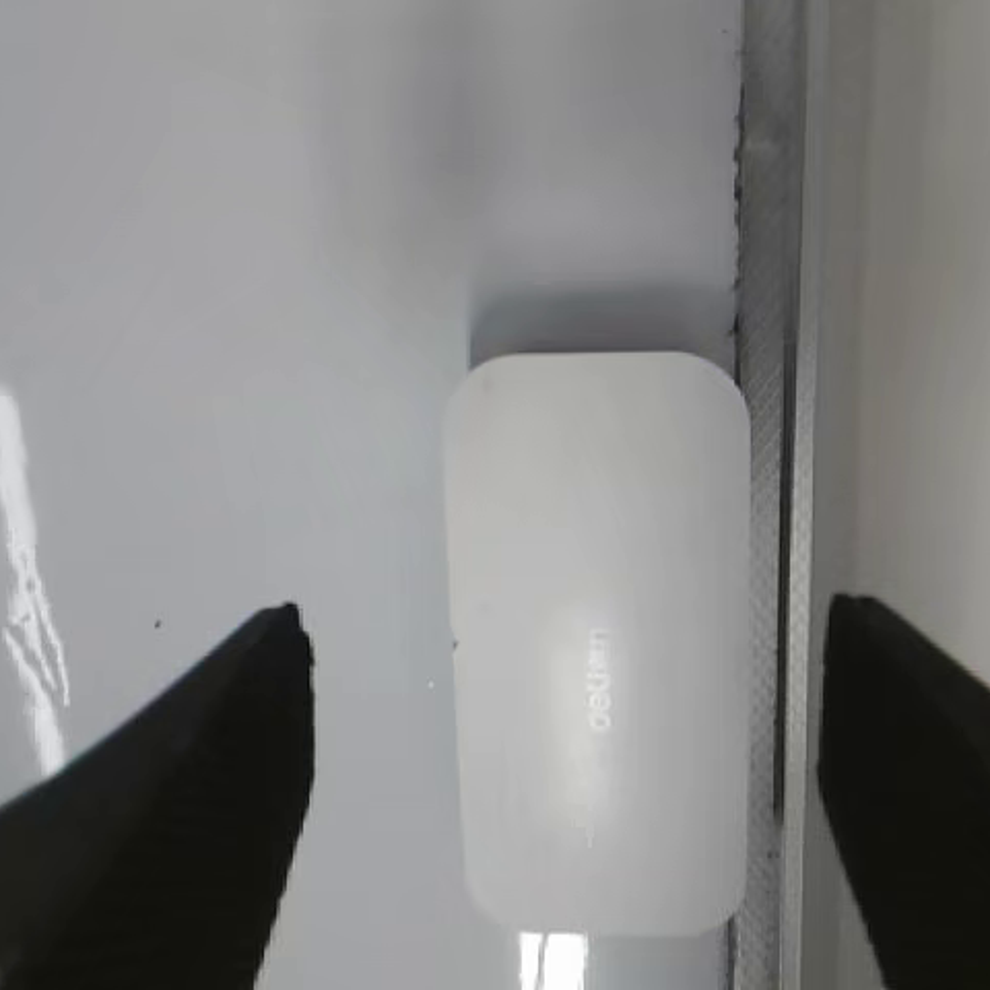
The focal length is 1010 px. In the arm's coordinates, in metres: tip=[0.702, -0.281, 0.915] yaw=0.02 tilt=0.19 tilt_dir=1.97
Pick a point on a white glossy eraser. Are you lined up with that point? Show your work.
White glossy eraser: at (597, 483)
Where the gripper would land: (587, 449)
Error right in the picture: about 0.003 m
Error up in the picture: about -0.008 m
Picture right, in the arm's axes = (cos(yaw), sin(yaw)) = (cos(0.02), sin(0.02)) = (1.000, 0.020)
Picture up, in the arm's axes = (-sin(yaw), cos(yaw)) = (-0.020, 1.000)
Move = error right * picture right + error up * picture up = 0.003 * (1.000, 0.020) + (-0.008) * (-0.020, 1.000) = (0.003, -0.008) m
Target = tip + move = (0.702, -0.281) + (0.003, -0.008) = (0.705, -0.289) m
Length of the move = sqrt(0.003^2 + (-0.008)^2) = 0.009 m
Lined up (within 0.02 m)? 0.009 < 0.02, so yes
